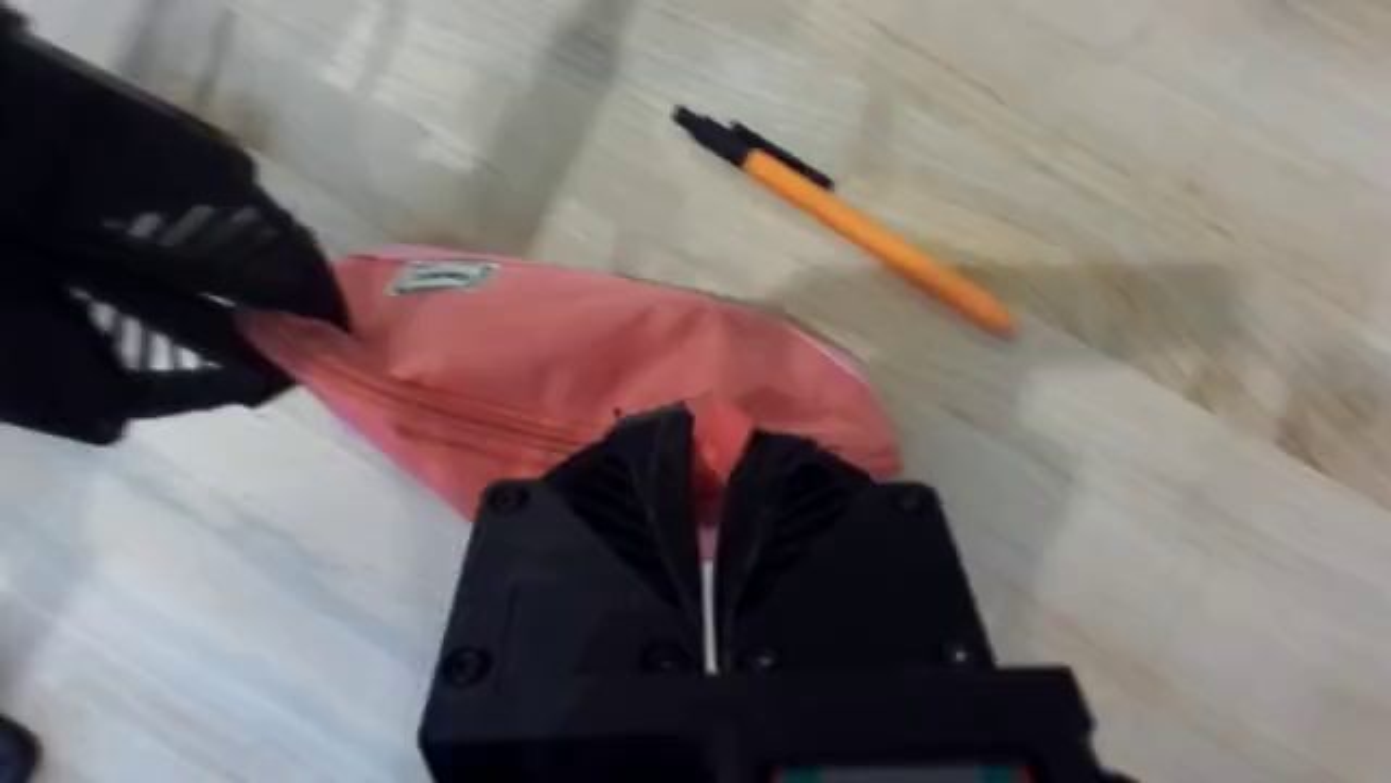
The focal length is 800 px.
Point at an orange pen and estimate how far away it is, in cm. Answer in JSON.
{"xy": [779, 172], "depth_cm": 29.1}
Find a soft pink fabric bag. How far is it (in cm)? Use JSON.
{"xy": [505, 351], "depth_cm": 23.5}
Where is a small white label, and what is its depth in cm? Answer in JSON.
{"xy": [427, 275], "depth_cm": 24.9}
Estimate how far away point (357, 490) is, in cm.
33.3
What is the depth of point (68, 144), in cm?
18.6
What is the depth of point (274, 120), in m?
0.325
